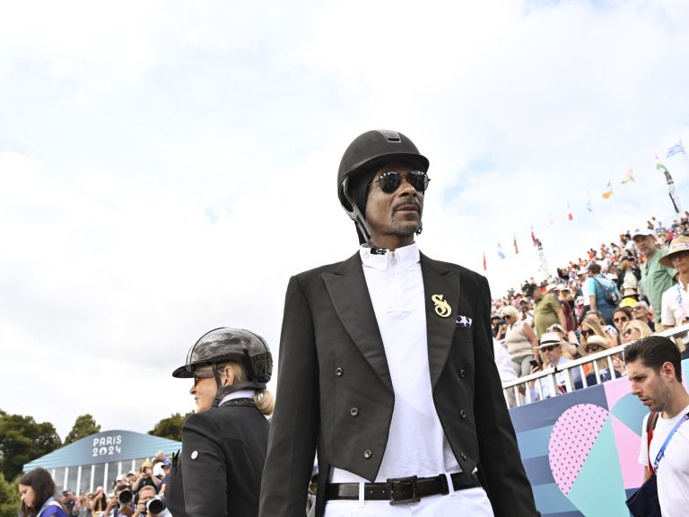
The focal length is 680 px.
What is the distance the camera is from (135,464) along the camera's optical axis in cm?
3264

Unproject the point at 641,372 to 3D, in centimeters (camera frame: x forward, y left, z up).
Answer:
(377, -168, -64)

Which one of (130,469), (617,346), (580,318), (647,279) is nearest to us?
(617,346)

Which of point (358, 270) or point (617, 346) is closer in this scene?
point (358, 270)

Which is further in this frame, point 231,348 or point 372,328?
point 231,348

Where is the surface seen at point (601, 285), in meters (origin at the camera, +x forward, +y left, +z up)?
(9.73, -3.75, -0.40)

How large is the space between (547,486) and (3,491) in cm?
4918

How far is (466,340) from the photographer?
2.14 m

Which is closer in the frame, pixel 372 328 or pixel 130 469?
pixel 372 328

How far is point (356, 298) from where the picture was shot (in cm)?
214

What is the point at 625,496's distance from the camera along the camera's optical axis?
19.8ft

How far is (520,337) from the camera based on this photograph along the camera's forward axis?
9.22 m

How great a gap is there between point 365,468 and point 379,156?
39.1 inches

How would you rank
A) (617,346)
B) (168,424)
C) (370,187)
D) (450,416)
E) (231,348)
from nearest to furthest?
(450,416) → (370,187) → (231,348) → (617,346) → (168,424)

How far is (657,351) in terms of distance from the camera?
378 cm

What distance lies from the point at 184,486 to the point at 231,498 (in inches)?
9.8

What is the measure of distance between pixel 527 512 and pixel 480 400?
1.19 feet

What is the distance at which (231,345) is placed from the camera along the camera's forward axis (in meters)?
3.77

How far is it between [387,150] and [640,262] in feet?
45.2

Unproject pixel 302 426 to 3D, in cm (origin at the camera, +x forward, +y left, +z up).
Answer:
(203, 12, -50)

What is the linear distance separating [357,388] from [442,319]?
0.35m

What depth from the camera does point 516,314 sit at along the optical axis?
10772mm

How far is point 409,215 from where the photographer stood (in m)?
2.21
